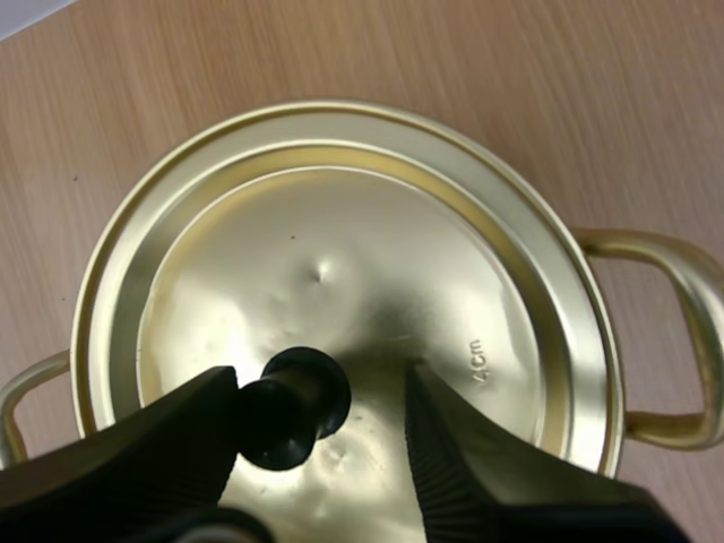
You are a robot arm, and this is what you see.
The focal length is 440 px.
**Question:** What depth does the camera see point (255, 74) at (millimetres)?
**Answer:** 203mm

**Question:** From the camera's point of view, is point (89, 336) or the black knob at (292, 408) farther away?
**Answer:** point (89, 336)

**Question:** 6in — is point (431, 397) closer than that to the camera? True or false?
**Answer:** true

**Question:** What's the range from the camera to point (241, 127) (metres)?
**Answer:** 0.132m

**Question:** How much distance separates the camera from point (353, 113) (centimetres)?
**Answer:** 12.6cm

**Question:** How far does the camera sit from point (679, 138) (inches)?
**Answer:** 6.6in

